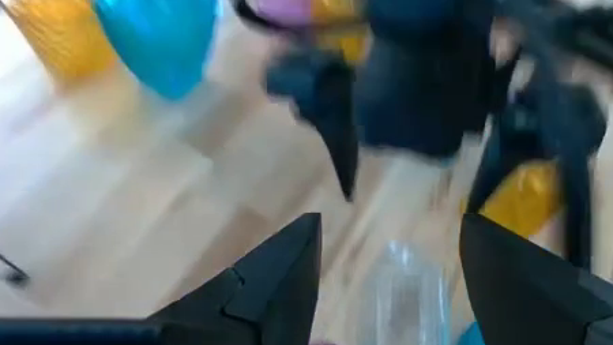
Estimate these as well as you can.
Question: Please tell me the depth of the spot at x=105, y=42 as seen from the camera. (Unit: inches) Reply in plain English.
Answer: Looking through the camera, the spot at x=105, y=42 is about 15.4 in away.

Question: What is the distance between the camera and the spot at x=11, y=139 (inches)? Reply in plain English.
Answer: Looking through the camera, the spot at x=11, y=139 is about 14.6 in away.

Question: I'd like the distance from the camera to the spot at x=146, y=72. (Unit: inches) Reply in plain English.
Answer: From the viewpoint of this photo, the spot at x=146, y=72 is 15.0 in away.

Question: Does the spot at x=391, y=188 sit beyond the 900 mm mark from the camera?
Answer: No

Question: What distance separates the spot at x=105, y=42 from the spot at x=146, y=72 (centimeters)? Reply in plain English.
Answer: Measured in 3D, the distance from the spot at x=105, y=42 to the spot at x=146, y=72 is 4.7 cm.

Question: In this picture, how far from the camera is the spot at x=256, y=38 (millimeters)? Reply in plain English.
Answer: The spot at x=256, y=38 appears at a camera distance of 463 mm.

